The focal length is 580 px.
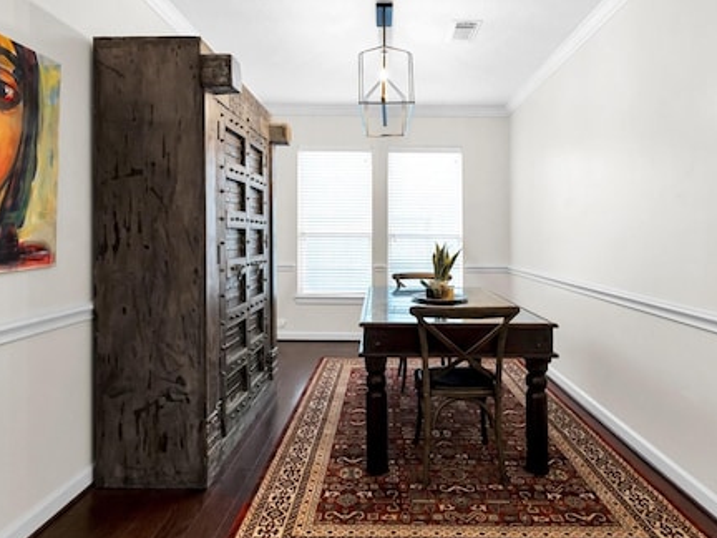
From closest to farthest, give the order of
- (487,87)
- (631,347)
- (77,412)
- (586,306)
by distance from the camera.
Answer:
1. (77,412)
2. (631,347)
3. (586,306)
4. (487,87)

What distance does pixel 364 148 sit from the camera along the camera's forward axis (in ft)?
22.3

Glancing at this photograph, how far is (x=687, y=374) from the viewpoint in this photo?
9.50ft

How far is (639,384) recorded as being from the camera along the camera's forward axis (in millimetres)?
3413

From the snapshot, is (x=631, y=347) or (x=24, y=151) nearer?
(x=24, y=151)

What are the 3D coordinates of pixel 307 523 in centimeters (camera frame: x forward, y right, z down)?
(245, -22, 109)

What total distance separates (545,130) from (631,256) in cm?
225

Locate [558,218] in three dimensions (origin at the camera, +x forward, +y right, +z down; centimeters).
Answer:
(498, 164, -42)

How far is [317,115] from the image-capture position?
676 cm

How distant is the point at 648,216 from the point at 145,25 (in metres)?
3.12

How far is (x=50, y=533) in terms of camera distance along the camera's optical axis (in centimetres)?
228

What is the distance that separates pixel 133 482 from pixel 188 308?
898mm

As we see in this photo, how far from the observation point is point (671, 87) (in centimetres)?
307

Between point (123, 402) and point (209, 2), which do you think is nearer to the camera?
point (123, 402)

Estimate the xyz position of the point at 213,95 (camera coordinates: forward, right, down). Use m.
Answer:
(2.87, -0.74, -0.87)

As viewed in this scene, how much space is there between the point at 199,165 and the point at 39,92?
2.46 ft

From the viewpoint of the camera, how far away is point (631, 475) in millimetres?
3053

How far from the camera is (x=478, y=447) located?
3.39 m

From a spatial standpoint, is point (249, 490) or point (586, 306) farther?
point (586, 306)

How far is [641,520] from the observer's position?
2.56 meters

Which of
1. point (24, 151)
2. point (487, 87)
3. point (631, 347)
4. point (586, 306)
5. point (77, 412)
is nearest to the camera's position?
point (24, 151)

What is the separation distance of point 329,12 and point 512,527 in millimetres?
3265

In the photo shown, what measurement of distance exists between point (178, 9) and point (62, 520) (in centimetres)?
319
